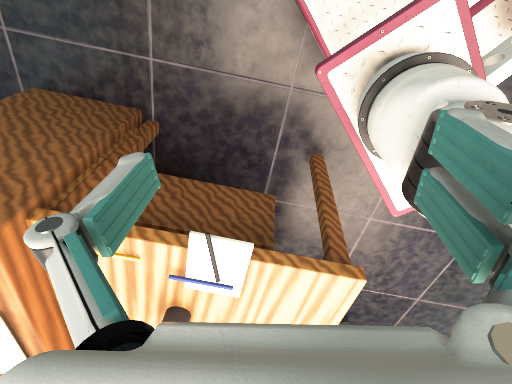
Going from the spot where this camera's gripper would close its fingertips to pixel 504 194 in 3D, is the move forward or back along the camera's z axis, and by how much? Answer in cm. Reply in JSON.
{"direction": "back", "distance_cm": 5.0}

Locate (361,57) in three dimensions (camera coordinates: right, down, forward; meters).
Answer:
(0.157, -0.200, 0.424)

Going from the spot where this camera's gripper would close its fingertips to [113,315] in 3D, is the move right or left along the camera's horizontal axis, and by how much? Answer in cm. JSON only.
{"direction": "left", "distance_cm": 4.4}

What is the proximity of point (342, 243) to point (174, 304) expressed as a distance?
55.7cm

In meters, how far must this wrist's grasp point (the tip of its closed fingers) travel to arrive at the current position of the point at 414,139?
0.295

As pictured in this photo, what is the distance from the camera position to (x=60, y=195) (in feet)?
2.735

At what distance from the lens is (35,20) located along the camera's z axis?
1133 mm

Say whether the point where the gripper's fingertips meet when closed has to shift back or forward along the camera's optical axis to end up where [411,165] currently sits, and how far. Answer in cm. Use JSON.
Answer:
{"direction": "forward", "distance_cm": 18.9}

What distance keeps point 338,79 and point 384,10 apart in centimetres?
58.3

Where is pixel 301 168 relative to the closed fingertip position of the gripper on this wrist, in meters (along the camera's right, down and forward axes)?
(0.216, -0.106, 1.303)

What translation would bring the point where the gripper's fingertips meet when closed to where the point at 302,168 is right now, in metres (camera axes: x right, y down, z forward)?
(0.221, -0.106, 1.303)

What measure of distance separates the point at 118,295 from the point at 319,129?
103.2cm

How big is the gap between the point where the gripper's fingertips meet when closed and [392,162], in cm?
31.6

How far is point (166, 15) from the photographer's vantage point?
1.090m

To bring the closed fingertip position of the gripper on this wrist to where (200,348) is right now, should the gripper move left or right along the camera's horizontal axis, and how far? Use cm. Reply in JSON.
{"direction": "left", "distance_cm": 2.1}

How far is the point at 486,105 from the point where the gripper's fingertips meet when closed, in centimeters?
26.9

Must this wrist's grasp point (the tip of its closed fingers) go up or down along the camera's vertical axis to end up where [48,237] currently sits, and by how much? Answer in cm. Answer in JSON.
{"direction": "down", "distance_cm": 2.6}

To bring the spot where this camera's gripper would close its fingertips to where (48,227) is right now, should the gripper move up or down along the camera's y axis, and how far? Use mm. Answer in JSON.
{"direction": "down", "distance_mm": 23}

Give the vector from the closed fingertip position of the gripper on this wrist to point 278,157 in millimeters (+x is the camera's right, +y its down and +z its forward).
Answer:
(98, -158, 1277)

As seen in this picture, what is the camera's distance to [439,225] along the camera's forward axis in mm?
113
